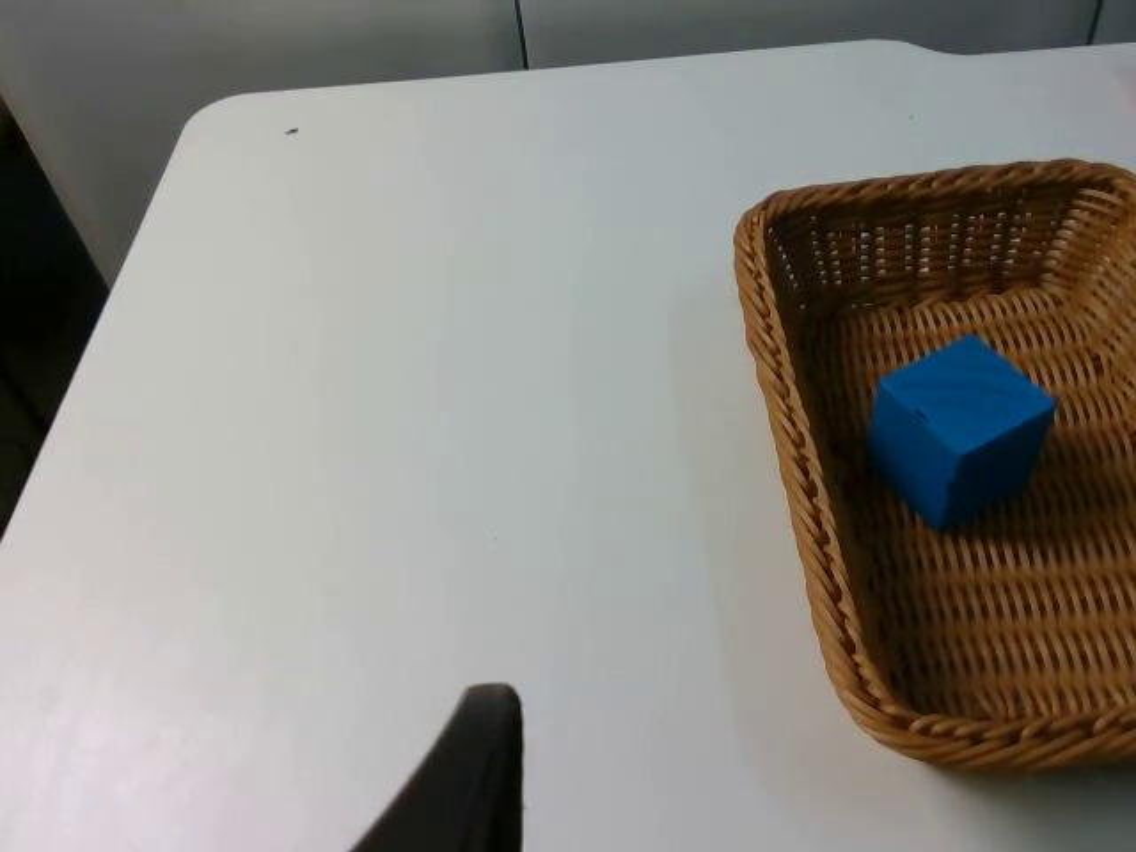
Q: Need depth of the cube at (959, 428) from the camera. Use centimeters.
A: 43.3 cm
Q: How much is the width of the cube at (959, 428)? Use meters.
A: 0.071 m
